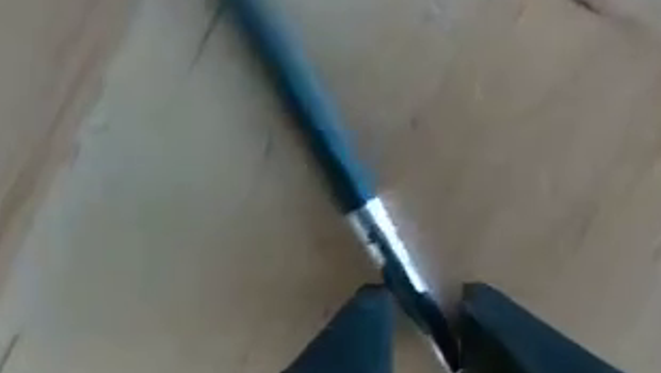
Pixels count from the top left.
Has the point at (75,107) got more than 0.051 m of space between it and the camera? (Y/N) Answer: Y
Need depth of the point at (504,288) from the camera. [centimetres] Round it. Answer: 11 cm
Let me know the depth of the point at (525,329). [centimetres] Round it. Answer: 9 cm
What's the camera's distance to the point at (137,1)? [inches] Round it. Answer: 4 in
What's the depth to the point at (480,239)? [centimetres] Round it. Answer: 11 cm
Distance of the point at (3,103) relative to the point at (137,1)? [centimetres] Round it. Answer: 3 cm
